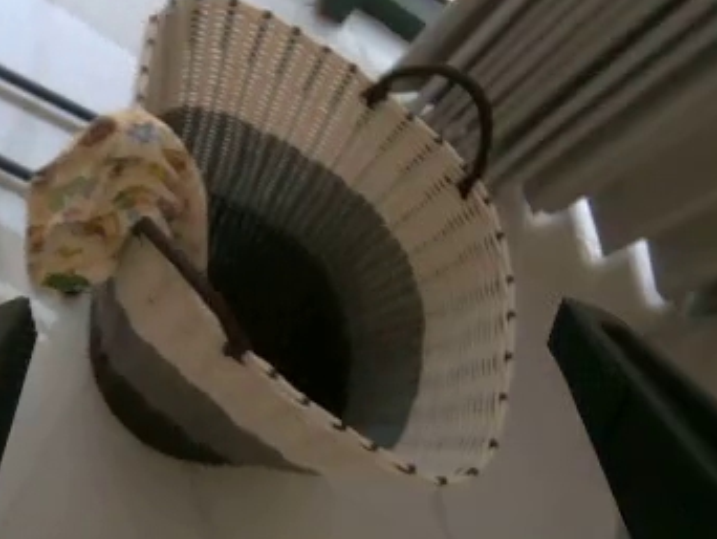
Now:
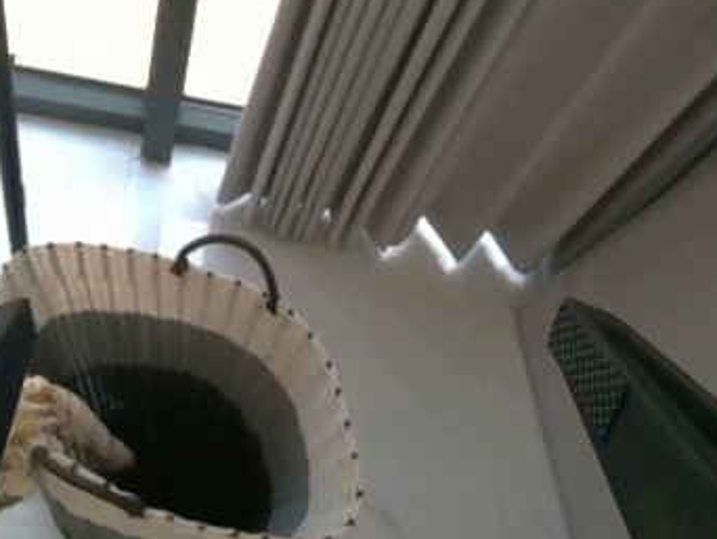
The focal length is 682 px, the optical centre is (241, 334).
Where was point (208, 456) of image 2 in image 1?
[285, 344]
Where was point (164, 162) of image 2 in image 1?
[337, 22]
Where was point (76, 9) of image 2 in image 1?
out of view
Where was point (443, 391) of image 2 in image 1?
[535, 388]
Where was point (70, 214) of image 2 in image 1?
hidden
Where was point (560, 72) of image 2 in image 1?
out of view
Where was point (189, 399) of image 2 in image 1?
[291, 273]
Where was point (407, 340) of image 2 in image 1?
[518, 321]
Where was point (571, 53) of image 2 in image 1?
out of view
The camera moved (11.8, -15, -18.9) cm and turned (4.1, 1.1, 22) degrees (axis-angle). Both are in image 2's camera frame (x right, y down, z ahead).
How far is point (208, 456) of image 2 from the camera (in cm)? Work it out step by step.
Match in image 1: (285, 344)
Lens distortion: small
Corrected for the turn = (285, 344) rotated by (-4.1, -1.1, -22) degrees = (282, 377)
Disparity in y = 377 − 456 = -79 px
Pixels from centre = 377 − 334 = 43 px
Depth = (focal length × move down − pixels from centre × move ahead) ÷ disparity = (682 × (-15) − 43 × (-18.9)) ÷ (-79) = (-10230 − (-812.7)) ÷ (-79) = -9417.3 ÷ (-79) = 119.2 cm
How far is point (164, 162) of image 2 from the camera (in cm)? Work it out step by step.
Match in image 1: (337, 22)
Lens distortion: small
Corrected for the turn = (337, 22) rotated by (-4.1, -1.1, -22) degrees = (210, 68)
Disparity in y = 68 − 162 = -94 px
Pixels from centre = 68 − 334 = -266 px
Depth = (focal length × move down − pixels from centre × move ahead) ÷ disparity = (682 × (-15) − (-266) × (-18.9)) ÷ (-94) = (-10230 − 5027.4) ÷ (-94) = -15257.4 ÷ (-94) = 162.3 cm
